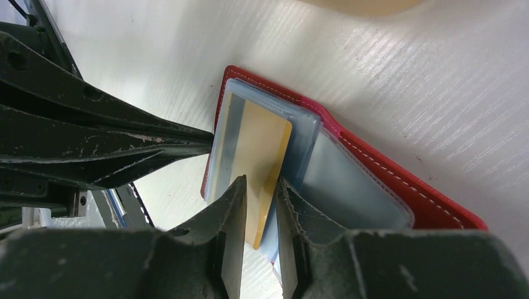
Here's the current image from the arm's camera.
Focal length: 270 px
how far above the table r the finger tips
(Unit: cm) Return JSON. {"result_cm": 1.7}
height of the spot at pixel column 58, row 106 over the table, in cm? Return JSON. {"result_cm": 9.2}
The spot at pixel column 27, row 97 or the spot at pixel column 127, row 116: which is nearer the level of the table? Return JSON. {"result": "spot at pixel column 127, row 116"}
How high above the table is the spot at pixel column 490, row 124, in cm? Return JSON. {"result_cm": 0.0}
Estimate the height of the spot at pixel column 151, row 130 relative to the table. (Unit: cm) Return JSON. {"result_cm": 4.8}
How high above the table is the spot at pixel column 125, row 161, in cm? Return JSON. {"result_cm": 5.8}
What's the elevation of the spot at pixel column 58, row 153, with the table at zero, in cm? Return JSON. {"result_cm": 9.6}
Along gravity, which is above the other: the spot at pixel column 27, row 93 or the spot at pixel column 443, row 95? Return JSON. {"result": "spot at pixel column 27, row 93"}
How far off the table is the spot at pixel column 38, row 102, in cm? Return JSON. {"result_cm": 9.9}
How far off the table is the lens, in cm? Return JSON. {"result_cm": 12.6}
